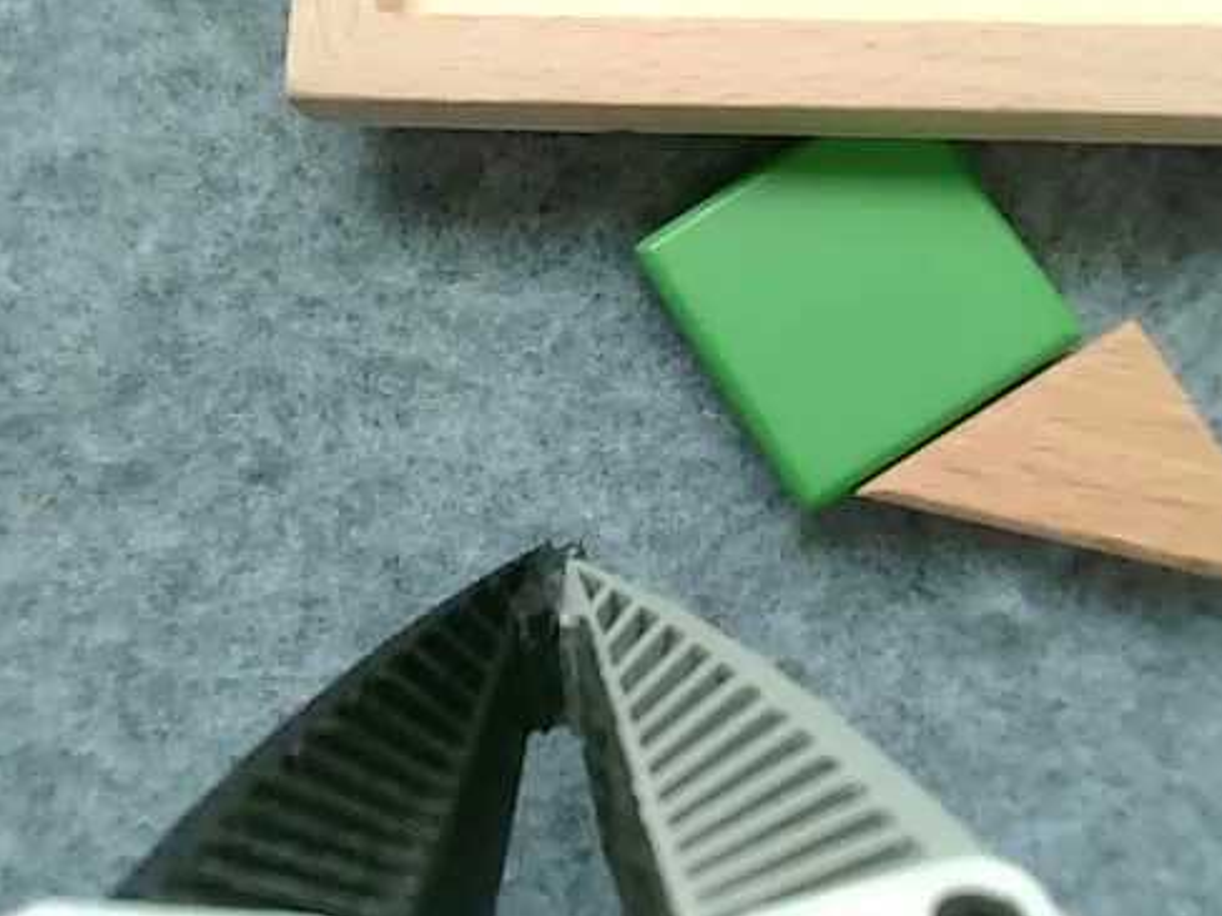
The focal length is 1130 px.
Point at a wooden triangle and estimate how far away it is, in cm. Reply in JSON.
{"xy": [1097, 452], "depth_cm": 11.9}
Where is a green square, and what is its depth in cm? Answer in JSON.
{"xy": [856, 294], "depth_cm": 12.2}
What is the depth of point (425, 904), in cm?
8.2
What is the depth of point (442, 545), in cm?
13.5
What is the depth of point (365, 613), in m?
0.136
